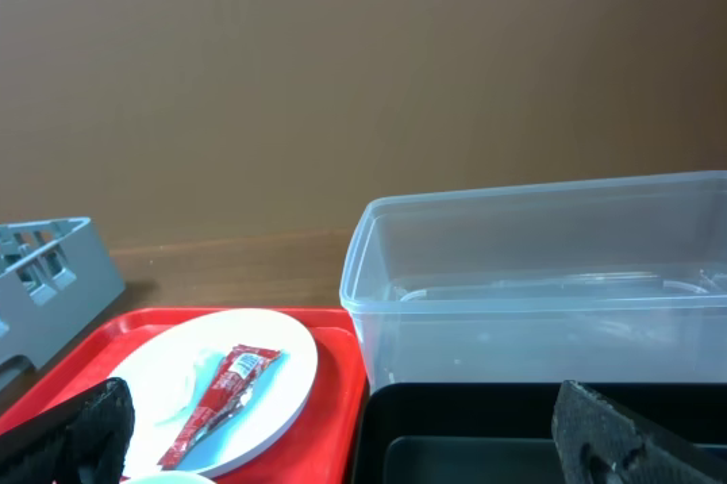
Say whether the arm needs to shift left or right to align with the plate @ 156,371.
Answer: left
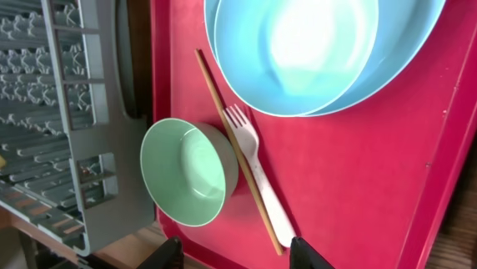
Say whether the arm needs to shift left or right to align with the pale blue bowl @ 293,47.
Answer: right
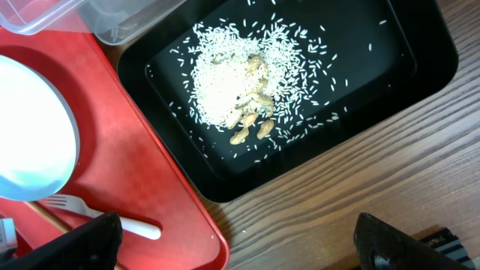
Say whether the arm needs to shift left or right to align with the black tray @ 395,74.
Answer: right
